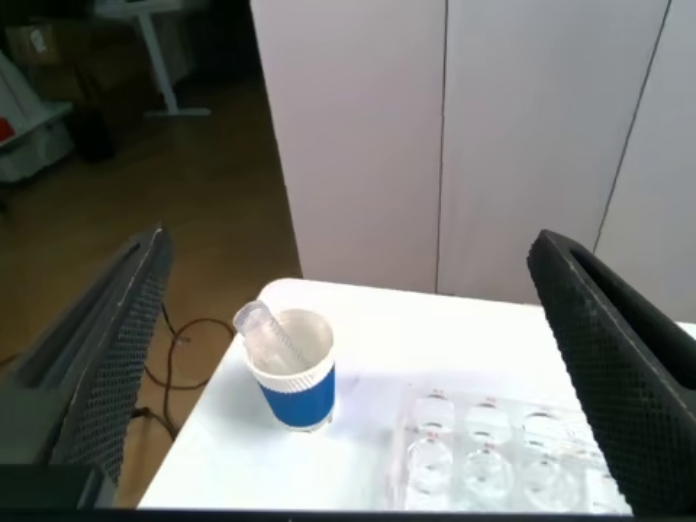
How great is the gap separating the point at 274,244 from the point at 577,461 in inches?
66.84

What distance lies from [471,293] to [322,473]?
110.5 cm

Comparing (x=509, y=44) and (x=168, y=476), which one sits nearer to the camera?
(x=168, y=476)

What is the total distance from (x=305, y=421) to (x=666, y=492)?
34.8cm

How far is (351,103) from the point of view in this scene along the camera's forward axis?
1.060 meters

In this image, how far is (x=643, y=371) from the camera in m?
0.083

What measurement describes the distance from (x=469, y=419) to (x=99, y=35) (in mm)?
3342

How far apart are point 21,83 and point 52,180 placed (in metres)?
0.690

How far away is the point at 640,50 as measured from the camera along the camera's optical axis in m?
0.959

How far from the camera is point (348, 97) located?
1051 millimetres

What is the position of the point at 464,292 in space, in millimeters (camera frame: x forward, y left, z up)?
(1419, -340, -92)

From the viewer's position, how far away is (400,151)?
1.156 metres

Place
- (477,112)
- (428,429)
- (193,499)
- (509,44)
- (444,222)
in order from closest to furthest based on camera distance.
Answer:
(428,429) → (193,499) → (509,44) → (477,112) → (444,222)

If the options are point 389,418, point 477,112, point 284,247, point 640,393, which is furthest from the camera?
point 284,247

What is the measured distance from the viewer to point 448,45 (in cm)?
100.4

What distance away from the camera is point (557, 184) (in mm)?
1168

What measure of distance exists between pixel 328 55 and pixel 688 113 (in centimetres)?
70.5

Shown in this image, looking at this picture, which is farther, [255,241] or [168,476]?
[255,241]

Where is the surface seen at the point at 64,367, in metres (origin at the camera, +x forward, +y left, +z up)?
(0.073, 0.047, -0.018)

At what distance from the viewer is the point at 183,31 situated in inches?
132.99

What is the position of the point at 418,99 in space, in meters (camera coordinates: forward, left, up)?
(1.076, -0.156, 0.366)

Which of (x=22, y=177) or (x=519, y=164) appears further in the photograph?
(x=22, y=177)

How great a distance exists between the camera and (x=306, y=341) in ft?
1.281
